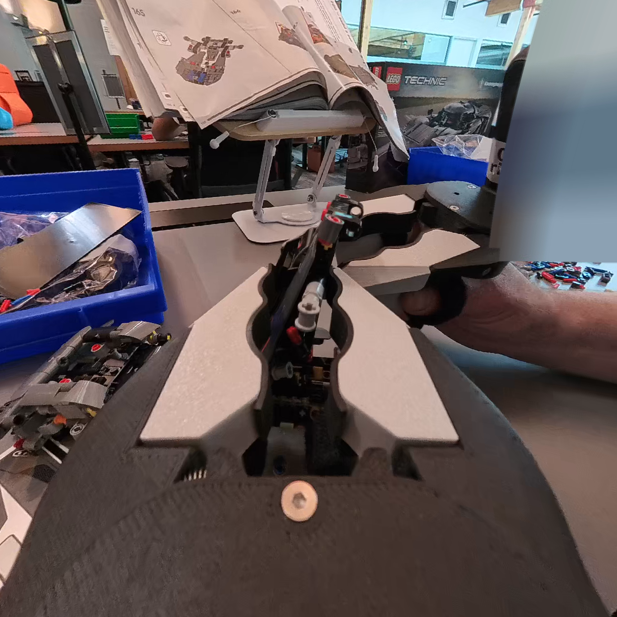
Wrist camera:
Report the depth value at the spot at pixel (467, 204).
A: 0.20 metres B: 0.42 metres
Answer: A
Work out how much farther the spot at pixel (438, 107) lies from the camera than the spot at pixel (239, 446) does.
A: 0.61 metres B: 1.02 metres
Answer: A
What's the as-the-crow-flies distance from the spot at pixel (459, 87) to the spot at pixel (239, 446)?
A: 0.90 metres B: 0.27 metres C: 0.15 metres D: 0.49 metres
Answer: A
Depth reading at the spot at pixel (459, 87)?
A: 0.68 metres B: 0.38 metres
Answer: A
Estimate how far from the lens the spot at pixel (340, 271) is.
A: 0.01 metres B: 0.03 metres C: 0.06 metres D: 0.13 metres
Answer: D
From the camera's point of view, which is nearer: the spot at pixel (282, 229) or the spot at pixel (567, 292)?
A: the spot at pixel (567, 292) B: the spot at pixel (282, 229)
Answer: A
